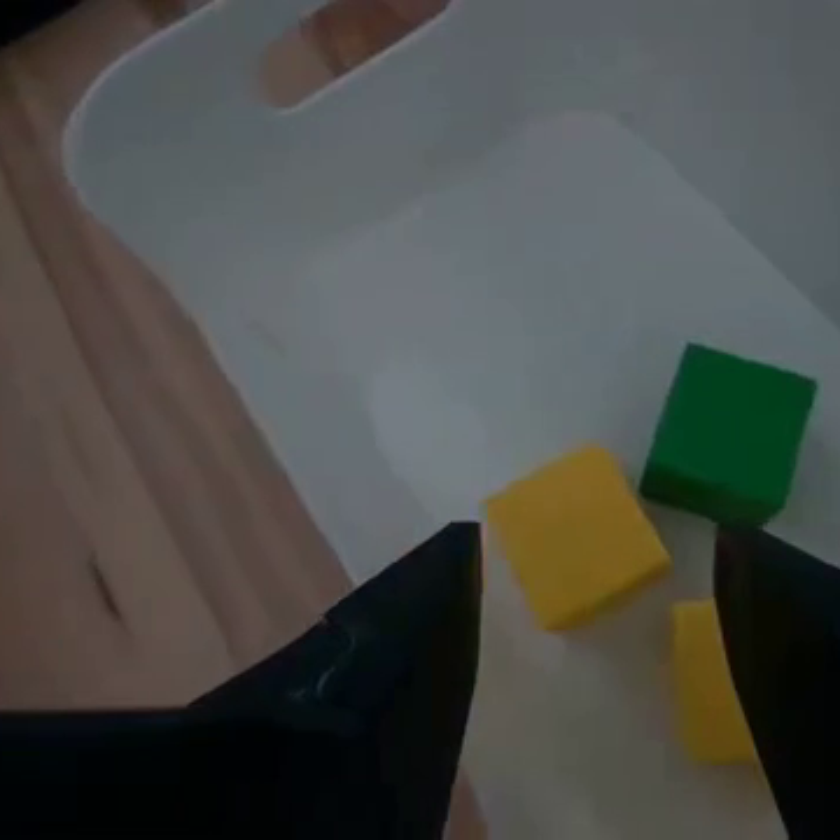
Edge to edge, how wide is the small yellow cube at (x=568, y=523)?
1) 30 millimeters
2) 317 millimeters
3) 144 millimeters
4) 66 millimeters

1

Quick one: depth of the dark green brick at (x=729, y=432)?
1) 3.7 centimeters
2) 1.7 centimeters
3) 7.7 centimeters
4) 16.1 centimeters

4

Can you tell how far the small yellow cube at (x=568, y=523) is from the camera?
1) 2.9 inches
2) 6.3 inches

2

